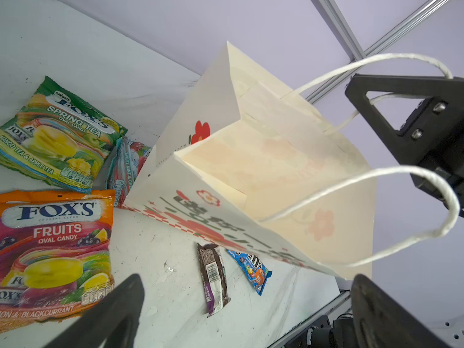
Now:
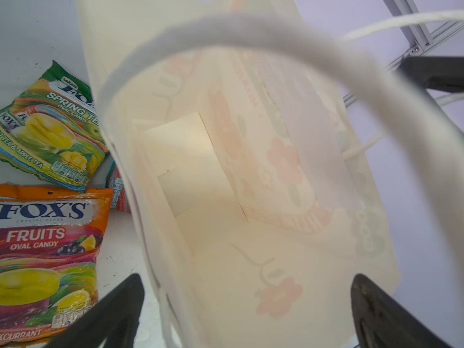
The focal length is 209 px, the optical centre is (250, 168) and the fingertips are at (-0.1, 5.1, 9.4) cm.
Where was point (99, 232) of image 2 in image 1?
[108, 226]
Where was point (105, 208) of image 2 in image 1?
[110, 206]
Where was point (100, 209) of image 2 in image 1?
[106, 207]
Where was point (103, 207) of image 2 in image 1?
[108, 205]
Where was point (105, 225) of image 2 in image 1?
[111, 220]
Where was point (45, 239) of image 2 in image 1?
[66, 234]
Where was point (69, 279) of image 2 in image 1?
[90, 265]
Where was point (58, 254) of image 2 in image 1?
[78, 245]
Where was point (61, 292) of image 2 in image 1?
[85, 275]
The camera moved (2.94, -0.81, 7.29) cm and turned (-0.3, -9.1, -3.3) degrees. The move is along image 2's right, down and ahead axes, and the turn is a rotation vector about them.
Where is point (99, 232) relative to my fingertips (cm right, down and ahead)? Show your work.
In image 1: (108, 226)
Lens distortion: small
With the camera's turn undone = (108, 226) rotated by (0.3, 9.1, 3.3) degrees = (150, 213)
Parallax in x = 150 - 99 = 51 px
Pixels from centre = 150 - 250 = -100 px
Depth = (focal length * move right - pixels from centre * move ahead) / parallax = (209 * 2.94 - (-100) * 7.29) / 51 = (614.46 - (-729)) / 51 = 1343.46 / 51 = 26.3 cm
Right of the camera ≈ -19.1 cm
Down from the camera ≈ 7.6 cm
From the fingertips = (right, down, depth) - fingertips = (-19.1, 7.6, 26.3) - (-0.1, 5.1, 9.4) = (-19.0, 2.5, 16.9) cm
Between the fingers? no
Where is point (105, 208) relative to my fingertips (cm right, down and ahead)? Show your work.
In image 1: (110, 206)
Lens distortion: small
With the camera's turn undone = (110, 206) rotated by (0.3, 9.1, 3.3) degrees = (152, 195)
Parallax in x = 152 - 105 = 47 px
Pixels from centre = 152 - 250 = -98 px
Depth = (focal length * move right - pixels from centre * move ahead) / parallax = (209 * 2.94 - (-98) * 7.29) / 47 = (614.46 - (-714.42)) / 47 = 1328.88 / 47 = 28.3 cm
Right of the camera ≈ -19.6 cm
Down from the camera ≈ 5.1 cm
From the fingertips = (right, down, depth) - fingertips = (-19.6, 5.1, 28.3) - (-0.1, 5.1, 9.4) = (-19.5, 0.0, 18.9) cm
Between the fingers? no
